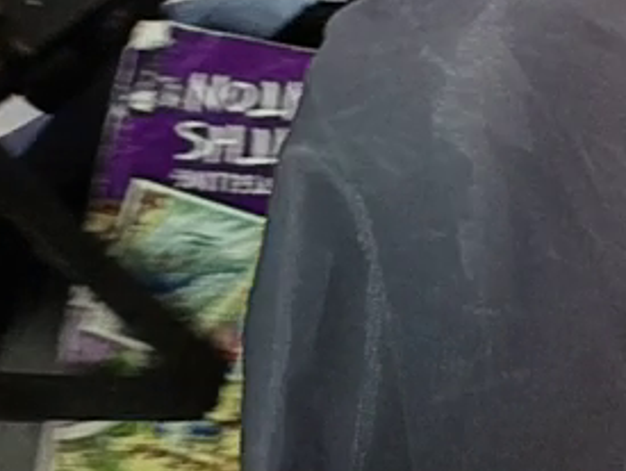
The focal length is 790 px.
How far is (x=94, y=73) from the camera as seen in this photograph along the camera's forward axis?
20.2cm

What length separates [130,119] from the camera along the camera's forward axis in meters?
0.182

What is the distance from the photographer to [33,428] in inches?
7.70

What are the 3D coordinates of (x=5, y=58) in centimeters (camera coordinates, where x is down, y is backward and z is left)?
(-4.6, -18.6, 7.8)

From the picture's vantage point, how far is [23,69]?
18.7 cm

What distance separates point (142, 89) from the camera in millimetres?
184

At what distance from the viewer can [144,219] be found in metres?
0.177

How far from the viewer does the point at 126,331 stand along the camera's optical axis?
168mm

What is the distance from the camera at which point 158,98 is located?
18.5cm

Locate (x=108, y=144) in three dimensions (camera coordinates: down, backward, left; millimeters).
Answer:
(-22, -180, 48)

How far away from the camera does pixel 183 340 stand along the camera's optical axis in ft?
0.563

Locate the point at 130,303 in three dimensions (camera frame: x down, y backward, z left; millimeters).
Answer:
(15, -168, 40)
